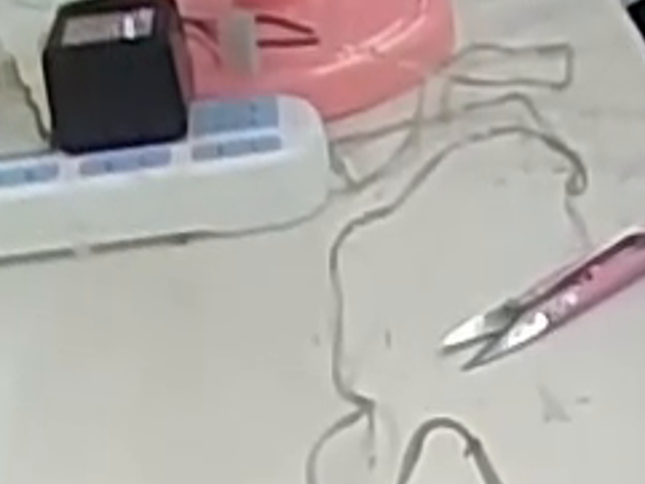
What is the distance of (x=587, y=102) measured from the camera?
69.0 centimetres

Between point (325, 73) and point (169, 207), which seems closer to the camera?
point (169, 207)

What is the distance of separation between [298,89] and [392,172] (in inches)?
2.85

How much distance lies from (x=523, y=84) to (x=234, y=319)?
0.17 metres

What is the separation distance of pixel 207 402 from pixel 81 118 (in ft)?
0.43

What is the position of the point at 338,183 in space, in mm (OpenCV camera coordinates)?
(7, -24, 644)

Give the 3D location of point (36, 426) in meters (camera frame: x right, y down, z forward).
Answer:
(-0.117, 0.077, 0.680)

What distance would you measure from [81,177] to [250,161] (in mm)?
63

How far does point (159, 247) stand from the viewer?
623 mm

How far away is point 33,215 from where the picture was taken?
618 millimetres

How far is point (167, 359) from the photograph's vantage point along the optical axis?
67.0 cm

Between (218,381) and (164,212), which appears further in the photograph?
(218,381)

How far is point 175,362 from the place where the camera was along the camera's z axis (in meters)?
0.67

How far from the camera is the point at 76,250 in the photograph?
62.4 centimetres

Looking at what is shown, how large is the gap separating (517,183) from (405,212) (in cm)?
8.8

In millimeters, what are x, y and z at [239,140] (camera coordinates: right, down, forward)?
(-32, -40, 635)

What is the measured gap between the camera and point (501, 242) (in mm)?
593

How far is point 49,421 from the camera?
2.239ft

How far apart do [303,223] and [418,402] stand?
142mm

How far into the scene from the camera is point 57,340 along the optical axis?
656 millimetres
